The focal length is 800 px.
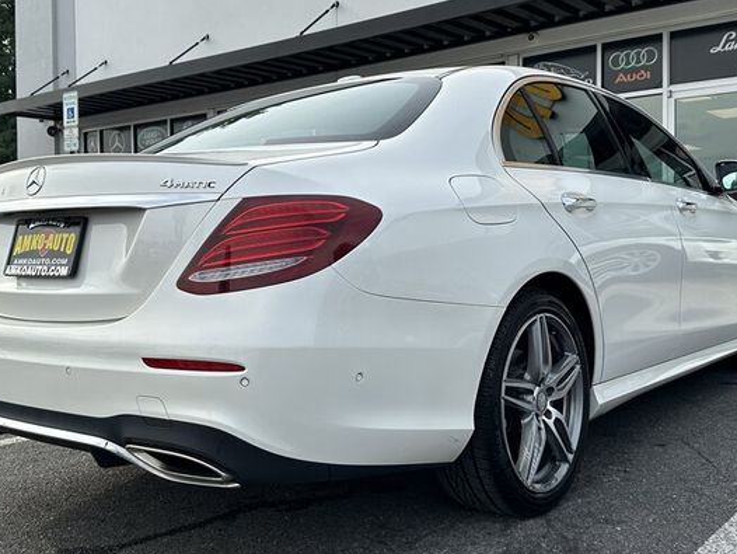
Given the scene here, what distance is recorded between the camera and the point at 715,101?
9.71 metres

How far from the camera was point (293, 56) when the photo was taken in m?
12.1

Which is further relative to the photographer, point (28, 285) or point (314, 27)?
point (314, 27)

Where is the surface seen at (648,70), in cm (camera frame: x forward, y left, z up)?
(1021, -355, 261)

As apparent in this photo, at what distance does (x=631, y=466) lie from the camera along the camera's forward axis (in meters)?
3.32

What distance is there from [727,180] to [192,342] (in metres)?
3.74

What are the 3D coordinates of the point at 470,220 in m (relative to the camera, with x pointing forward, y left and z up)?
(2.48, -0.31, 0.17)

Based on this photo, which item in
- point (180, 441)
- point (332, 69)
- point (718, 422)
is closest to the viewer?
point (180, 441)

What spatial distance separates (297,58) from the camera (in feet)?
40.2

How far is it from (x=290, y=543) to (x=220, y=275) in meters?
1.02

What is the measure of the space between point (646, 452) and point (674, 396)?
116 centimetres

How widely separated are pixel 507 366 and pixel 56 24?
18240 mm

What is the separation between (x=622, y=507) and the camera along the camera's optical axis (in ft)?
9.40

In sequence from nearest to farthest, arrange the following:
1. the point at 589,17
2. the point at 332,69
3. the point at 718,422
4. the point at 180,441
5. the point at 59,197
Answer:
the point at 180,441 → the point at 59,197 → the point at 718,422 → the point at 589,17 → the point at 332,69

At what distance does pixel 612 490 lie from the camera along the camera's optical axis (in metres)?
3.04

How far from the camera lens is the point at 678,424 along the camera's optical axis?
396 centimetres

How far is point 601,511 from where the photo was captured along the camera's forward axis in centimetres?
283

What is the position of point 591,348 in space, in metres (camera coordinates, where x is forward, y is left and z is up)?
(3.05, -0.84, -0.27)

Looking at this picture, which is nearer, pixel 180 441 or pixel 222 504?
pixel 180 441

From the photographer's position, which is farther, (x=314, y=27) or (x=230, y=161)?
(x=314, y=27)

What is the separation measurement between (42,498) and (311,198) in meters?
1.86

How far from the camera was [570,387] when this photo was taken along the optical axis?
115 inches

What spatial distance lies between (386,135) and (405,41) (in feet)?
30.6
